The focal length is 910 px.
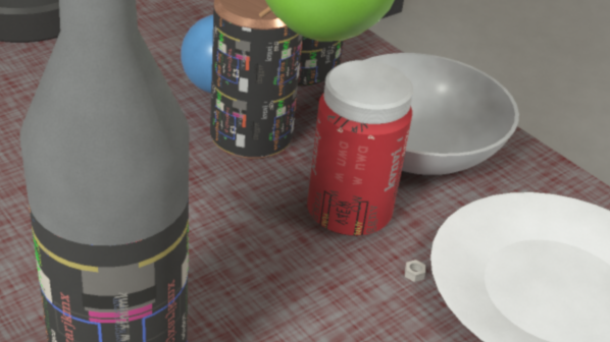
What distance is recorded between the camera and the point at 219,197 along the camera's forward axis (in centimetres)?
66.5

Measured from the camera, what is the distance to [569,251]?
0.647 meters

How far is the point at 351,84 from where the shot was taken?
0.591 metres

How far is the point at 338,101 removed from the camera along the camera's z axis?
22.89 inches

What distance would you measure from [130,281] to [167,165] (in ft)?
0.209

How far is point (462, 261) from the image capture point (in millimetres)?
619

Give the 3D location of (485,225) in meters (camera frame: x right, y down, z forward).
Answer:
(0.127, 0.039, 0.650)

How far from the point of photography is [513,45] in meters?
2.341

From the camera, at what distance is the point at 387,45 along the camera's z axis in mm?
862

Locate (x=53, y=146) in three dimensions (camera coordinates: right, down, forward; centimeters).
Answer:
(-10.6, -1.1, 37.7)

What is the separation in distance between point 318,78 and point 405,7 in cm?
172.4

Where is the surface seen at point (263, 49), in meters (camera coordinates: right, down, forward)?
(-0.029, -0.086, 0.640)

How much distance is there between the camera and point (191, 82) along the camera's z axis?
0.783 metres

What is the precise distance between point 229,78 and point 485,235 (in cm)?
21.5

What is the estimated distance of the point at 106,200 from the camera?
15.10 inches
